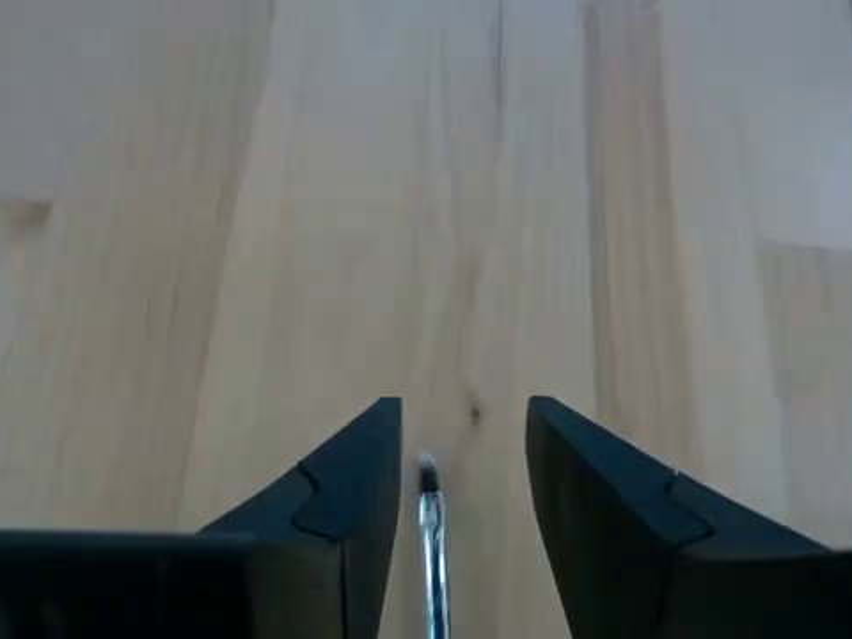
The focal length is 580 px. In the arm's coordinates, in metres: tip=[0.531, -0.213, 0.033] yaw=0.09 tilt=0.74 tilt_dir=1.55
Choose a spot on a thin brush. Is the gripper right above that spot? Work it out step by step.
Thin brush: pixel (433, 533)
Going straight down, the gripper lands at: (434, 448)
Error right in the image ≈ -0.001 m
Error up in the image ≈ -0.018 m
Image right, in the arm's axes = (cos(yaw), sin(yaw)) = (cos(0.09), sin(0.09)) = (0.996, 0.090)
Image up, in the arm's axes = (-sin(yaw), cos(yaw)) = (-0.090, 0.996)
Move = error right × image right + error up × image up = -0.001 × (0.996, 0.090) + (-0.018) × (-0.090, 0.996) = (0.001, -0.018) m
Goal = tip + move = (0.531, -0.213) + (0.001, -0.018) = (0.532, -0.231) m
Distance to move = √(0.001² + (-0.018)²) = 0.018 m
Lined up (within 0.02 m)? 0.018 < 0.02, so yes
